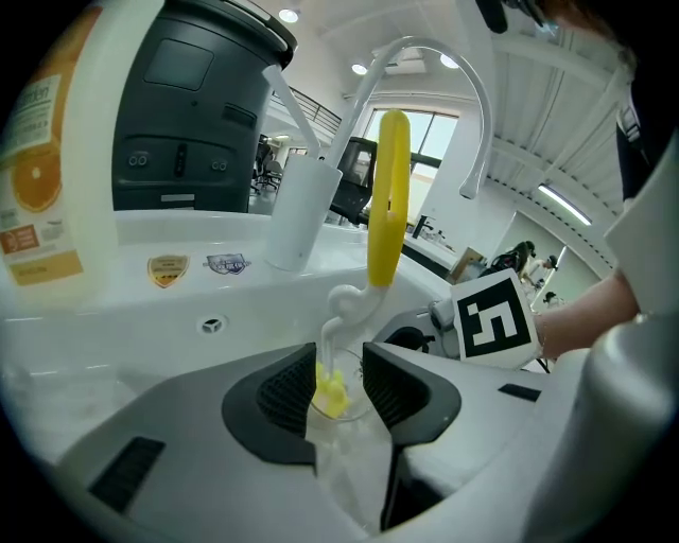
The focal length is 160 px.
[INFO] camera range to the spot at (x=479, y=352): 0.09 meters.
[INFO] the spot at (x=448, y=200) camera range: 3.50 meters.
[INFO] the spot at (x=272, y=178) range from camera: 3.56 meters.
